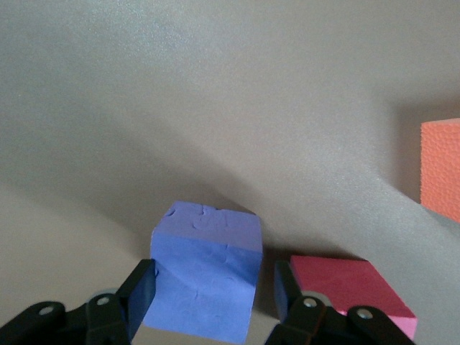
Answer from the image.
If the image is given a quarter turn counterclockwise, would the orange block at (439, 169) end up below or above the red block at (352, 284)?
Above

Sorting the red block at (352, 284) and the orange block at (439, 169) by pixel row counted from the top, largest first, which ends up first in the list: the red block at (352, 284) or the orange block at (439, 169)?
The red block

If this photo were rotated 90 degrees counterclockwise, would the orange block at (439, 169) be above or below the red block at (352, 284)?
Above

